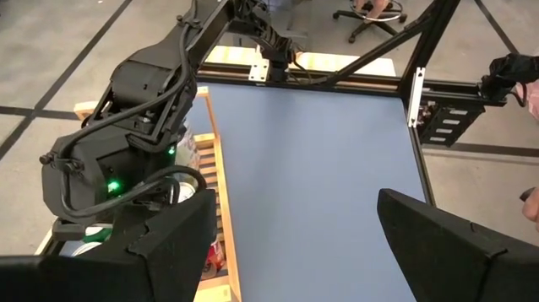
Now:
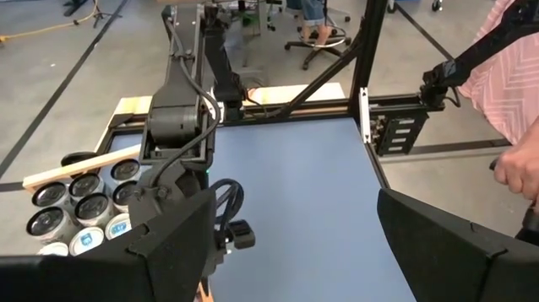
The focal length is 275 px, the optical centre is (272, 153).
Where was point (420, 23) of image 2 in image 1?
[489, 8]
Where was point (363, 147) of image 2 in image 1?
[407, 131]
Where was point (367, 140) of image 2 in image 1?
[413, 124]
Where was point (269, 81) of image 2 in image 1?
[311, 48]
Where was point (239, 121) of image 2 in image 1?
[282, 83]
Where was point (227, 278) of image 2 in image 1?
[251, 233]
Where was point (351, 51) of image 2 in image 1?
[419, 25]
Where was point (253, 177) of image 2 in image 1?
[289, 142]
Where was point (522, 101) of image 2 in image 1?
out of view
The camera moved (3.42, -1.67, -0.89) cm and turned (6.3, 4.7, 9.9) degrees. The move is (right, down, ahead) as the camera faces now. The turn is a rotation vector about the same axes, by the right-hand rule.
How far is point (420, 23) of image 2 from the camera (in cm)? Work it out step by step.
Match in image 1: (489, 8)
Lens distortion: small
Corrected for the turn = (489, 8) rotated by (-6.3, -4.7, -9.9) degrees = (422, 22)
Shift in x = 422 − 420 = 2 px, too small to triangulate
Depth by eye ≈ 326.3 cm
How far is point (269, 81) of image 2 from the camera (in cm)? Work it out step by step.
Match in image 1: (311, 48)
Lens distortion: small
Corrected for the turn = (311, 48) rotated by (-6.3, -4.7, -9.9) degrees = (272, 79)
Shift in x = 272 − 269 = 3 px, too small to triangulate
Depth by eye ≈ 249.6 cm
